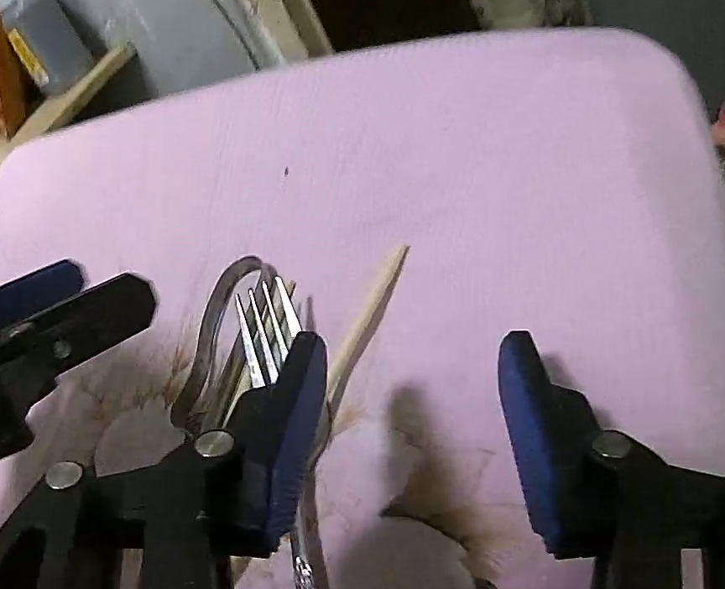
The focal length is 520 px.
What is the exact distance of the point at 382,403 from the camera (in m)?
0.151

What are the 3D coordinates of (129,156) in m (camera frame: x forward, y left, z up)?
(0.301, 0.152, 0.083)

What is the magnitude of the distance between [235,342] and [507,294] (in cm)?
10.1

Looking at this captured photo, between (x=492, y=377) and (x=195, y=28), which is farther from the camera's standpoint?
(x=195, y=28)

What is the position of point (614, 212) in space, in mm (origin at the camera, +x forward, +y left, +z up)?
(147, -79, 24)

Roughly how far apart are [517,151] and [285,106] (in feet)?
0.430

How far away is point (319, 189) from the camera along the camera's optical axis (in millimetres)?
215

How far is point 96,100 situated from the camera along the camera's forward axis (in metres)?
0.641

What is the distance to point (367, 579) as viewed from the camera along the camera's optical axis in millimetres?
121

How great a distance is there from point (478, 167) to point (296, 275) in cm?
8.0

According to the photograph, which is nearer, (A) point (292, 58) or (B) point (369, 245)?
(B) point (369, 245)

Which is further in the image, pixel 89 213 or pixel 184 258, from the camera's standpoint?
pixel 89 213

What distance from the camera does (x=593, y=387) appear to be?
0.122 m

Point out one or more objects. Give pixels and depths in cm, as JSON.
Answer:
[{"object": "fork", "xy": [268, 337], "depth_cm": 18.2}]

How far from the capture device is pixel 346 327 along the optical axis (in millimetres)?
173

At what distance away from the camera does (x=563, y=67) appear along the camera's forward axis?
7.53 inches

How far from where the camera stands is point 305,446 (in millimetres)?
100

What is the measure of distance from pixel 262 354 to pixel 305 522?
0.063 metres
